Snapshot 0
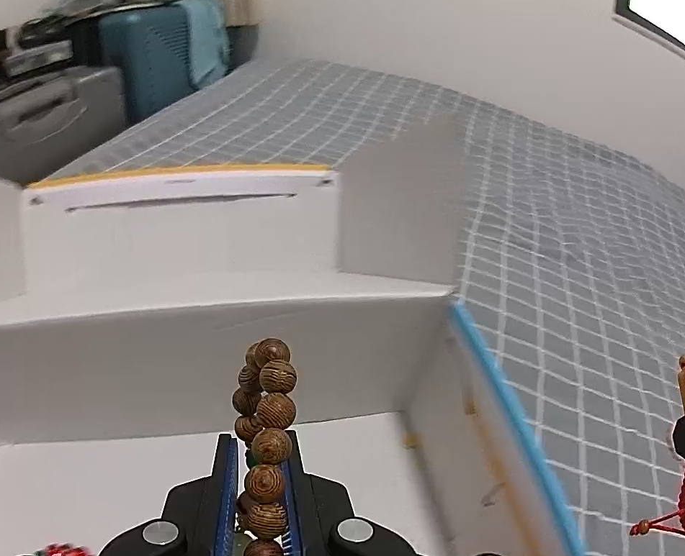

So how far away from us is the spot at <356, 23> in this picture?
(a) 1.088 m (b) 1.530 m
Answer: (a)
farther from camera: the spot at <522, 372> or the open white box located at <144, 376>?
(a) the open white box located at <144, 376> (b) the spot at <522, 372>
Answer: (b)
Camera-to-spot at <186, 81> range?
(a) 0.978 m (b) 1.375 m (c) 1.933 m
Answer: (a)
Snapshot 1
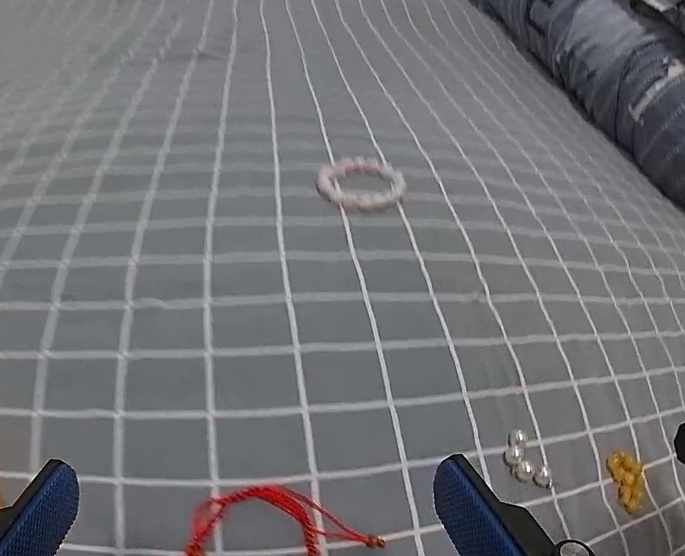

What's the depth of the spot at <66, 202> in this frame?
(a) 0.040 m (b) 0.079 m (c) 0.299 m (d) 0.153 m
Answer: (c)
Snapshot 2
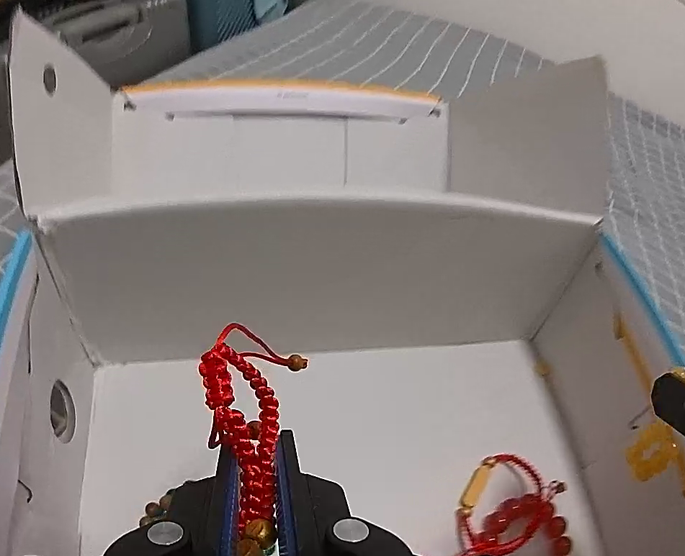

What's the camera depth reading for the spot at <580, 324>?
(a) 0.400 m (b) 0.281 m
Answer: (b)
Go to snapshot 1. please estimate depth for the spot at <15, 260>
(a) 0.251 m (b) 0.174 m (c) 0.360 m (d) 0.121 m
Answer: (a)
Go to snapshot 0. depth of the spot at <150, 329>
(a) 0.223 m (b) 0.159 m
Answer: (a)
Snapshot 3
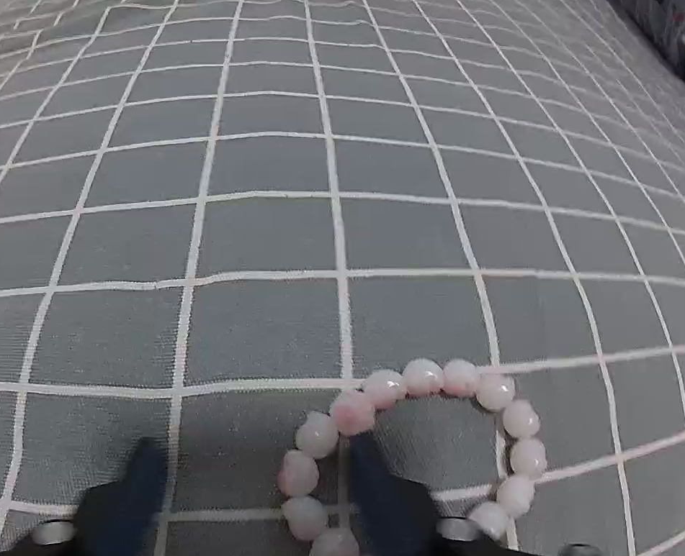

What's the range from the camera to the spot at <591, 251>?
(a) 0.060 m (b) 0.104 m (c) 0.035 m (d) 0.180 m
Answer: (d)
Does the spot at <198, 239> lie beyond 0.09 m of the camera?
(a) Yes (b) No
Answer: (a)
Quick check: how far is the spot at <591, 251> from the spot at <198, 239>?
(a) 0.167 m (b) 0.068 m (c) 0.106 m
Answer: (a)
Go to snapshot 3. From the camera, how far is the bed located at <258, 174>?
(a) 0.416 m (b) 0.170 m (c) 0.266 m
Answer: (b)
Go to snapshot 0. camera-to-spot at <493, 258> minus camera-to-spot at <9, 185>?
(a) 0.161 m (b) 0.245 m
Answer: (b)
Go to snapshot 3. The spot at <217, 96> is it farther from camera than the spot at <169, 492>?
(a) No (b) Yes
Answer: (b)
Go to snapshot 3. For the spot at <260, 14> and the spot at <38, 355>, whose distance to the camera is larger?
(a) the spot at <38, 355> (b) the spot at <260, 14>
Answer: (b)
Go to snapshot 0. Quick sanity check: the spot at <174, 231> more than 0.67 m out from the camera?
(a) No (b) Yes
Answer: (a)
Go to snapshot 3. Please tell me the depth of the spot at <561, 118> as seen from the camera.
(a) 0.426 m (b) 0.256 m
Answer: (b)
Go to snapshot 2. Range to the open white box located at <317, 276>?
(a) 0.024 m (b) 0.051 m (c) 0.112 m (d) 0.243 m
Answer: (d)
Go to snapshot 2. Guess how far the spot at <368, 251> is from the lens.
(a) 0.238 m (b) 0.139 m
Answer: (a)
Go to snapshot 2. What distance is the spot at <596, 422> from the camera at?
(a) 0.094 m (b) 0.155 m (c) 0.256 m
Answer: (c)
